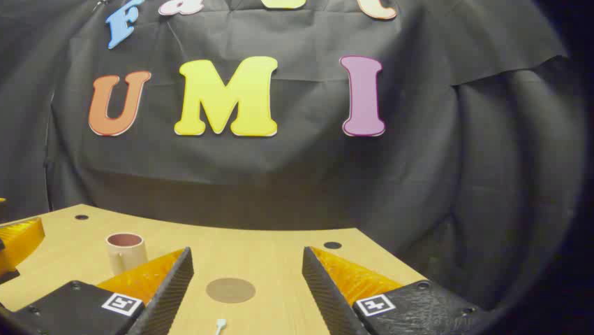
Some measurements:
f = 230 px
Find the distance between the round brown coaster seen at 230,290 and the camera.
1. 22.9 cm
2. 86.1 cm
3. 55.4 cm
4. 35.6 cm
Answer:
4
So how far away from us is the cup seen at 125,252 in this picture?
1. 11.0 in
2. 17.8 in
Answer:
1
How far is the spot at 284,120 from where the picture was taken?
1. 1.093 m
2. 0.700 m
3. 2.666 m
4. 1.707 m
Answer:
2
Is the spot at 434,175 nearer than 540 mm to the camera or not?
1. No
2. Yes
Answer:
1
